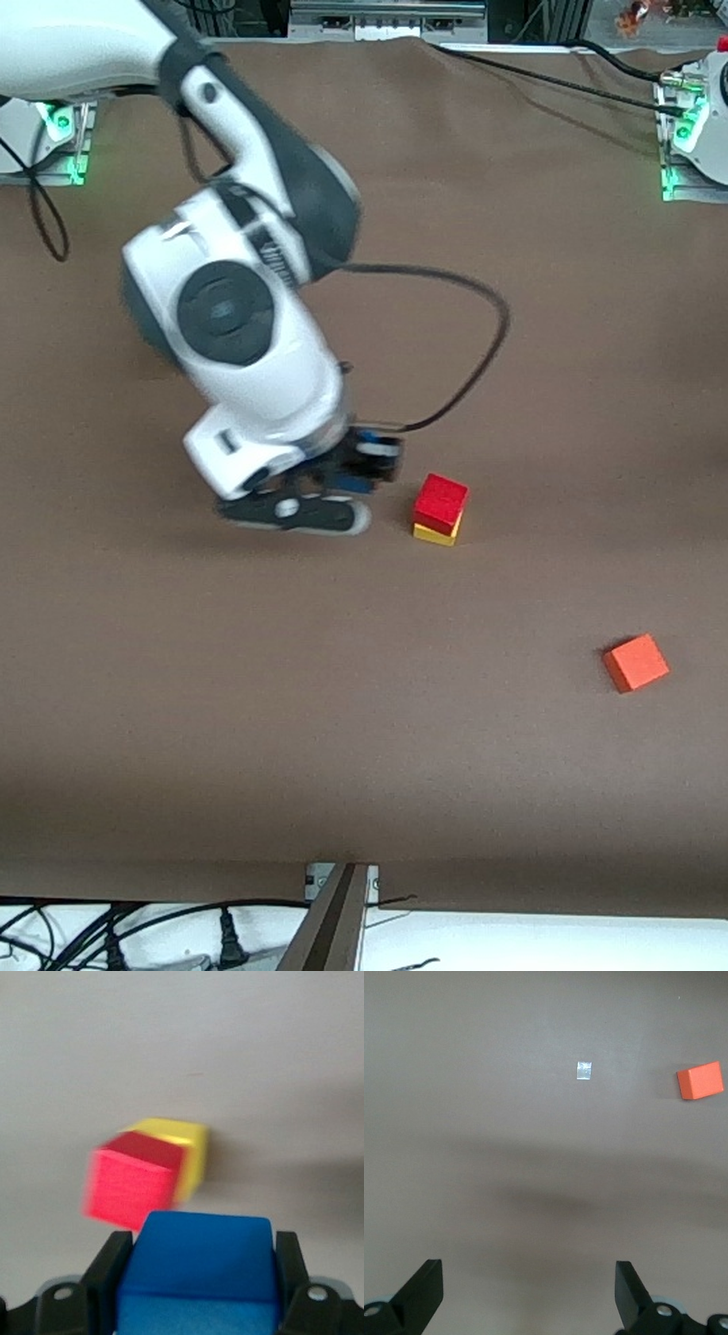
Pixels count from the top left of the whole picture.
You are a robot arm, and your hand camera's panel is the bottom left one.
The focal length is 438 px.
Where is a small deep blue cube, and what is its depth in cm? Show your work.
Pixel: (196, 1275)
Endpoints: (118, 1289), (279, 1289)
Apparent size = 279 - 118 = 161 px
Real size ≈ 4.6 cm
Depth = focal length * real size / apparent size = 438 * 4.6 / 161 = 12.5 cm
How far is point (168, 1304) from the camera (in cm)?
12.4
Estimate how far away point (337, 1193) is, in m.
0.35
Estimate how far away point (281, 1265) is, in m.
0.13
